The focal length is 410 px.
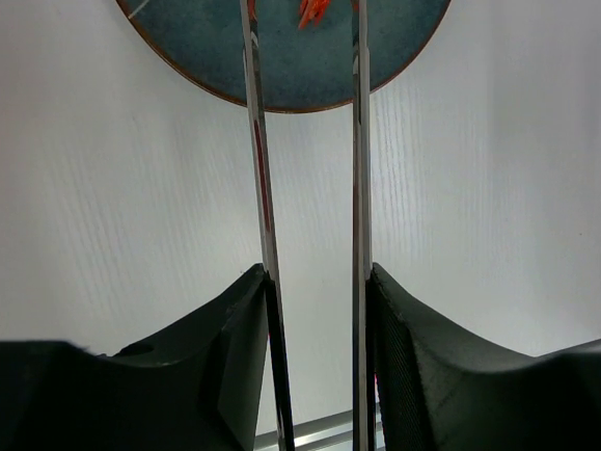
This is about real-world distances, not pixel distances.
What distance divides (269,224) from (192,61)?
0.116 metres

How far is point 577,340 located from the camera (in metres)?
0.383

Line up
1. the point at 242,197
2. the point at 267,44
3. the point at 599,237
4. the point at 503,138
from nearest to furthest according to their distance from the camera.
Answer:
the point at 267,44 < the point at 242,197 < the point at 503,138 < the point at 599,237

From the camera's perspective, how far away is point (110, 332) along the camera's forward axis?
0.297m

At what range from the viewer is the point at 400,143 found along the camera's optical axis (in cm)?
29.2

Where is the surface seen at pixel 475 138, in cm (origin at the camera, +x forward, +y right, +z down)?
(30.1, 13.3, -6.6)

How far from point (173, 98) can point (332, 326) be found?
0.207 meters

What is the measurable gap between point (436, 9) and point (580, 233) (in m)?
0.237

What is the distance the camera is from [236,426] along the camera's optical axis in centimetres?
9.2

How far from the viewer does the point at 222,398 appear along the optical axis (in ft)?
0.262

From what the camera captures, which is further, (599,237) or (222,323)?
(599,237)

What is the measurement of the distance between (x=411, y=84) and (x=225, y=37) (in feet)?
0.424

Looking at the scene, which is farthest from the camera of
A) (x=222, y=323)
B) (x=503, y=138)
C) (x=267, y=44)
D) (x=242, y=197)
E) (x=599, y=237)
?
(x=599, y=237)

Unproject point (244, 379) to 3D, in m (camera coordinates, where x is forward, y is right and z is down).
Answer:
(0.102, -0.014, 0.039)

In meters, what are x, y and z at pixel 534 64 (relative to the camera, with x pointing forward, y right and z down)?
(0.291, 0.173, -0.119)

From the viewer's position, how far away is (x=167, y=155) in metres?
0.267

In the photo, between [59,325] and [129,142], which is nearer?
[129,142]

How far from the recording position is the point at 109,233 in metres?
0.276

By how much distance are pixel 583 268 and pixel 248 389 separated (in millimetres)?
370

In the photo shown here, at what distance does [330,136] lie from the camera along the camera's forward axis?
0.281 metres

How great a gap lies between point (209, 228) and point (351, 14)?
0.554 ft

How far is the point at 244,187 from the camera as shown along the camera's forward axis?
11.11 inches
